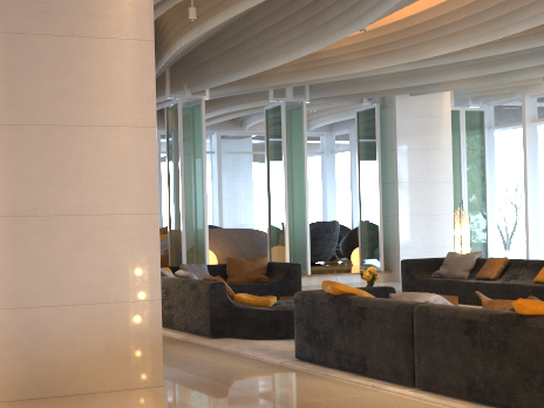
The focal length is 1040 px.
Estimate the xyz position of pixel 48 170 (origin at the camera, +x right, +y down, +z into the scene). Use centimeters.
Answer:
(-154, -23, 720)

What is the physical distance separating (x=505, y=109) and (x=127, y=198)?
14.7m

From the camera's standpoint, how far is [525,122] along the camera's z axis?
19.9 metres

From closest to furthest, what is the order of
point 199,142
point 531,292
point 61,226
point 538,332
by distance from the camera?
point 538,332, point 61,226, point 531,292, point 199,142

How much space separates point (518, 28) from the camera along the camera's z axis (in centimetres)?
1318

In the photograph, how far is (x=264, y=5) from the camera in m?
13.8

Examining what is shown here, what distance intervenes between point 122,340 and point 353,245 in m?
16.6

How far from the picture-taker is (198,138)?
1847 cm

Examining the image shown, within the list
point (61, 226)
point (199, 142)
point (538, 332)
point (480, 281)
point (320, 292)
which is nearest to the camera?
point (538, 332)

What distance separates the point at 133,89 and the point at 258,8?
22.6 feet

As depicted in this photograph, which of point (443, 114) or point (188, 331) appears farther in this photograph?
point (443, 114)

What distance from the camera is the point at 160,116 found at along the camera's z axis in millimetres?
25190

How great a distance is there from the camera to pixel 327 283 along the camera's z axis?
8416 mm

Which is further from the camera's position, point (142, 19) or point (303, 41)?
point (303, 41)

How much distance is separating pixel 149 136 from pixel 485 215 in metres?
14.5

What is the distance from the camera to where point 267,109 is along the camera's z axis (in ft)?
64.7

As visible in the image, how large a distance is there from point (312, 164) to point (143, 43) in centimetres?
2004

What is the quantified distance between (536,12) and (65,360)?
25.4ft

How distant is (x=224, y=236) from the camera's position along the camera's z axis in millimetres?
21265

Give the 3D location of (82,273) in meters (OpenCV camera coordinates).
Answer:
(-1.32, 0.49, 7.28)

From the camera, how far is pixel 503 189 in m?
21.0

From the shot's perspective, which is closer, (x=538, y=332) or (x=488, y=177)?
(x=538, y=332)

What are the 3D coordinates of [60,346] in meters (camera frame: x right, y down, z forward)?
(-1.46, 0.99, 7.20)
